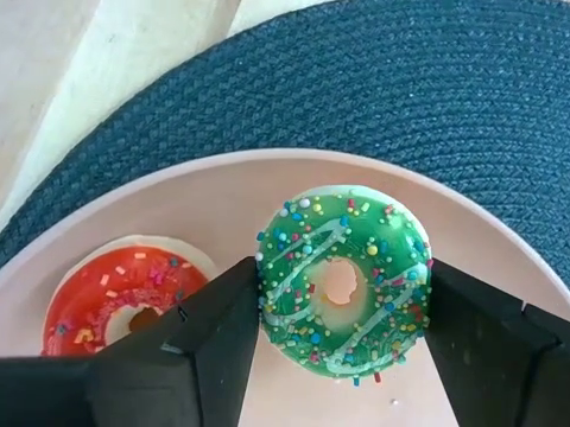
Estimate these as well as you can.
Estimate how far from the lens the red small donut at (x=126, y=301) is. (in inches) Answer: 4.1 in
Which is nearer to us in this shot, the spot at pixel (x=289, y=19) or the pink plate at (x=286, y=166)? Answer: the pink plate at (x=286, y=166)
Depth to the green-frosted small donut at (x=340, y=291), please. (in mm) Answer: 100 mm
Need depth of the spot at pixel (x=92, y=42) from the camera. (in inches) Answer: 5.4 in
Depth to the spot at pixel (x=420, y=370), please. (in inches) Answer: 4.8 in
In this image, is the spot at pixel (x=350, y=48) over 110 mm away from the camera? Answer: yes
